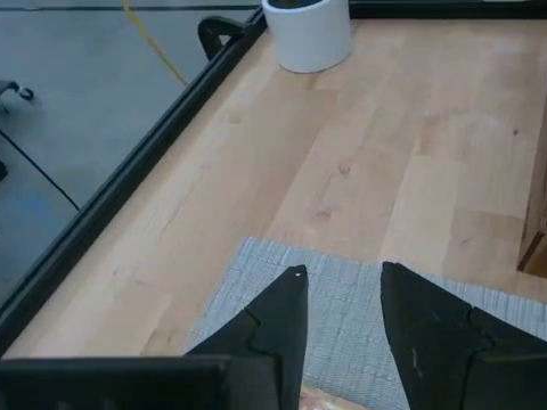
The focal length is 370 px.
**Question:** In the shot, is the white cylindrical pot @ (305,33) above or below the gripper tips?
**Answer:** above

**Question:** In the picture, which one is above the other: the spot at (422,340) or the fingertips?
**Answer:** the fingertips

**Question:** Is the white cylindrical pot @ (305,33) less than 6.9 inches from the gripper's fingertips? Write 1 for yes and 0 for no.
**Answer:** 0

